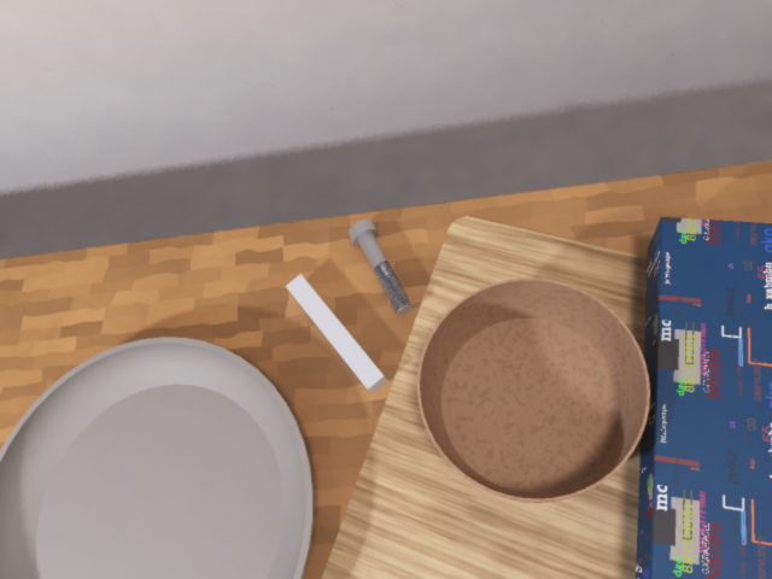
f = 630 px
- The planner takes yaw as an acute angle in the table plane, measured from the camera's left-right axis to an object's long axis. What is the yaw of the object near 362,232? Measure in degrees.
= 64
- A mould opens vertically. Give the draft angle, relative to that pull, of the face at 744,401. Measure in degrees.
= 90
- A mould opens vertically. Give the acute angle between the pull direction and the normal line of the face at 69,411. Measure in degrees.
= 38
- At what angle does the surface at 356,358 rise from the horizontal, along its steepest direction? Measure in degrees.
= 0
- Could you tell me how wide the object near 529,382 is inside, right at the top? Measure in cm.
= 11.7
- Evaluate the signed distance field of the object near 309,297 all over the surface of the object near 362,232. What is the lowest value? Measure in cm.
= 3.2
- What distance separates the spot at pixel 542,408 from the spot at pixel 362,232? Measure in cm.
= 16.4
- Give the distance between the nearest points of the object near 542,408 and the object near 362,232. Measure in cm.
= 3.9
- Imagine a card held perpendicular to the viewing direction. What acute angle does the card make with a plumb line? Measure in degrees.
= 66
